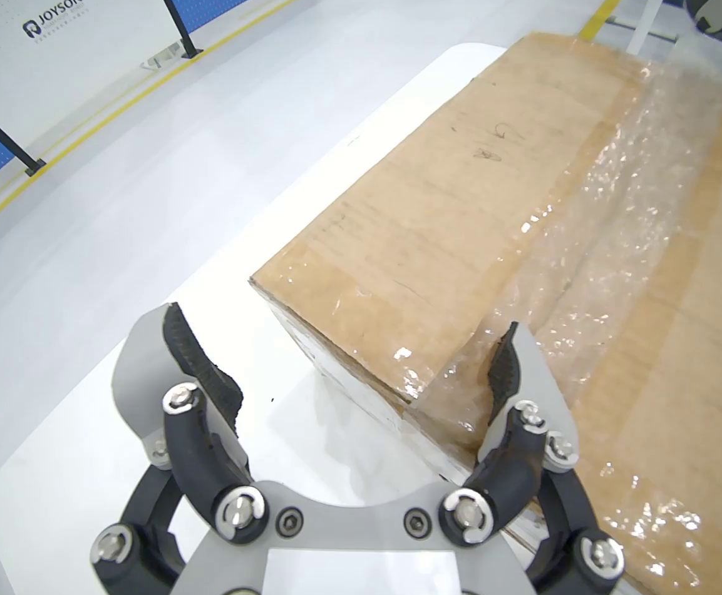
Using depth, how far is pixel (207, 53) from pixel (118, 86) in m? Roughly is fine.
Roughly 0.7 meters.

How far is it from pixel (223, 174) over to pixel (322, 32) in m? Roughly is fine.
roughly 1.5 meters

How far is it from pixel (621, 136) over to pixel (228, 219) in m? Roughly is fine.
Best guess: 1.4 meters.

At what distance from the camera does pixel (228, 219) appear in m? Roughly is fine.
Approximately 1.3 meters.

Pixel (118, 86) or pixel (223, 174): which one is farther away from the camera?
pixel (118, 86)

